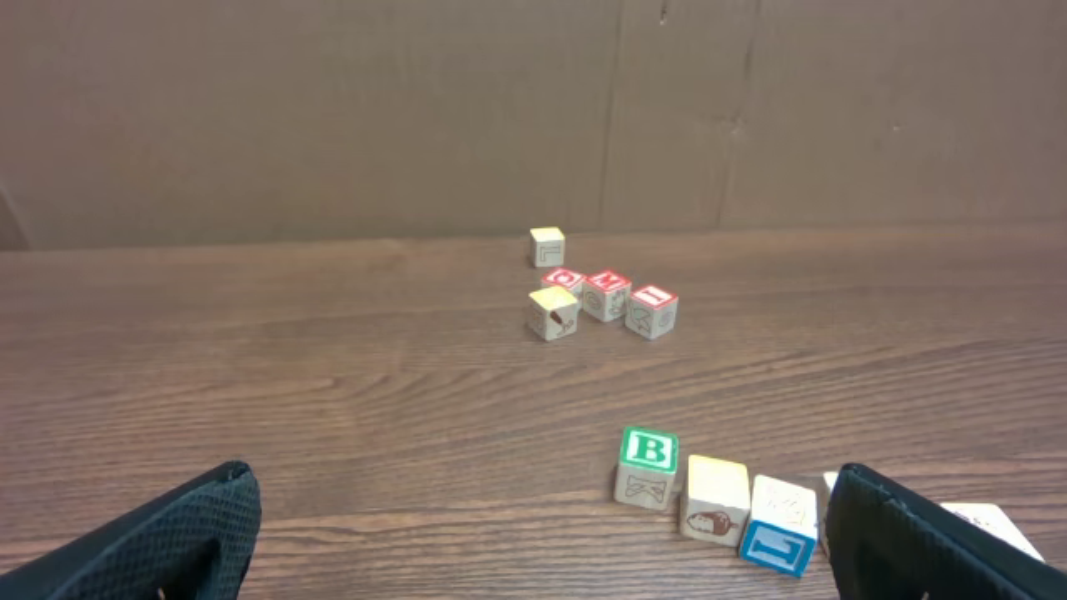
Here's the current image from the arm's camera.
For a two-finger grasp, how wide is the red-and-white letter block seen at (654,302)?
Something like 0.040 m.
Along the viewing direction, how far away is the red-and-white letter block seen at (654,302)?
0.427 m or so.
